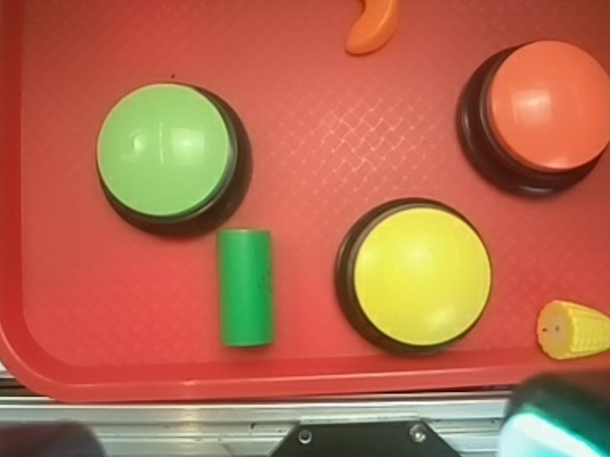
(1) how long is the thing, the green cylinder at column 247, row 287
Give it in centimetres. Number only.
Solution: 6.3
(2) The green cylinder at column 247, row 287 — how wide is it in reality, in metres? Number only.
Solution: 0.028
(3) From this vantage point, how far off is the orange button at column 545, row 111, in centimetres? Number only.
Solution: 27.5
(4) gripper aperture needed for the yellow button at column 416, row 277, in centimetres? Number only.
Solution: 7.4
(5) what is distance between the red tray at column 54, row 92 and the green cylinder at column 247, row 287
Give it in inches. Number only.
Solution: 6.7
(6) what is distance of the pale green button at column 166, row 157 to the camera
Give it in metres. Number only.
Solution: 0.281
